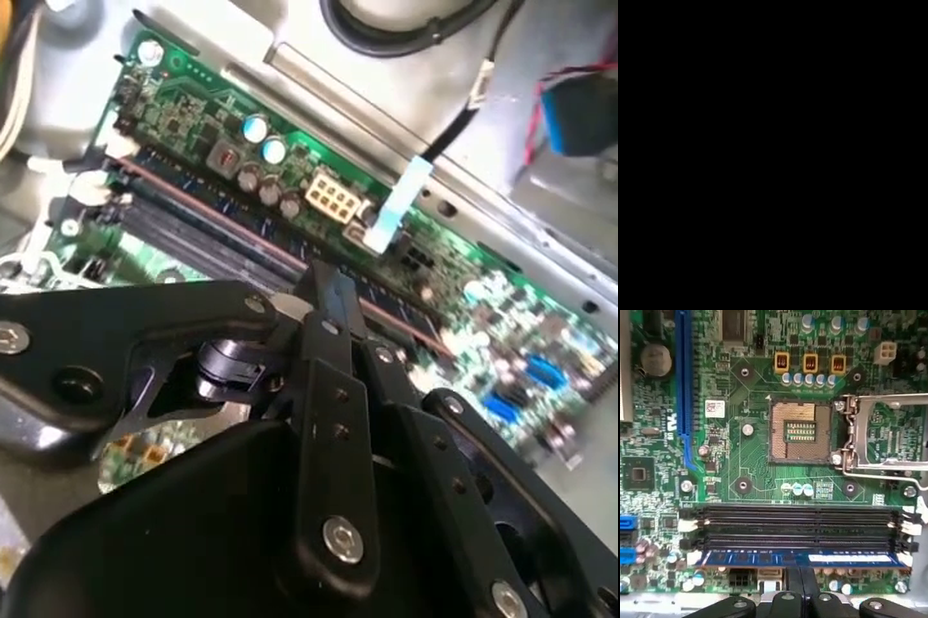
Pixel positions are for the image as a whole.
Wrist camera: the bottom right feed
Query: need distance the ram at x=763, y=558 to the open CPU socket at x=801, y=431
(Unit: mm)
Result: 89
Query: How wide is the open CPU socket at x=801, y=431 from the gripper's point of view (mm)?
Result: 40
